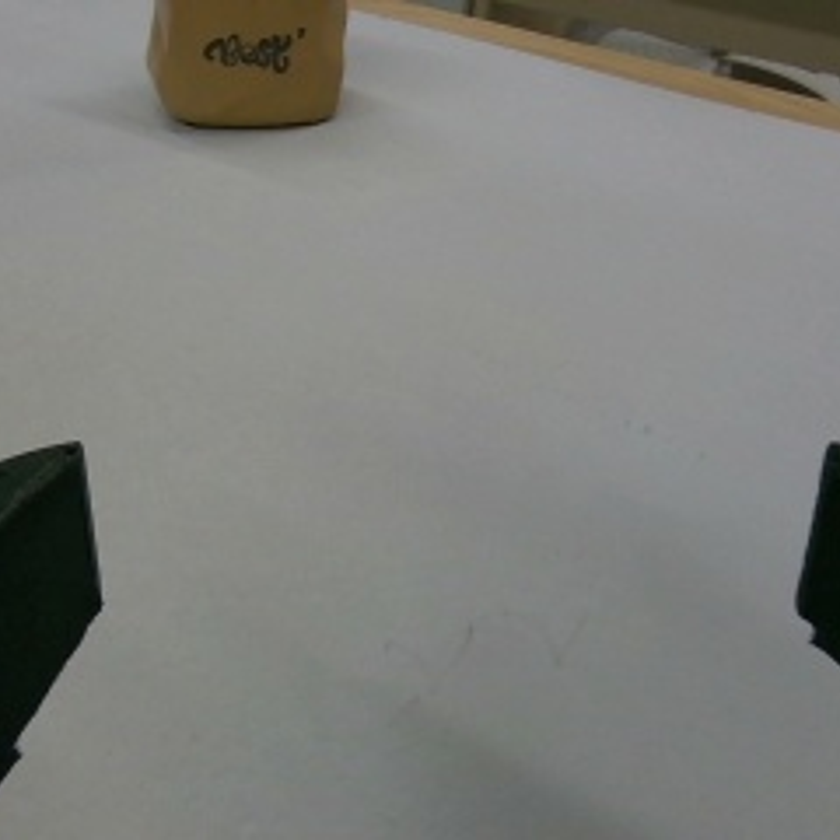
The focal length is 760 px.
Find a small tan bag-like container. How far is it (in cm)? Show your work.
Position in the image: (239, 54)
Edges: (148, 63), (341, 63)
Span in pixels = 341 − 148 = 193 px
Actual span ≈ 7.6 cm
Distance = focal length × actual span ÷ span in pixels = 760 × 7.6 ÷ 193 = 29.9 cm
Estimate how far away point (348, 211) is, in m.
0.270
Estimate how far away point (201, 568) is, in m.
0.164
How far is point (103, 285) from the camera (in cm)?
23.4
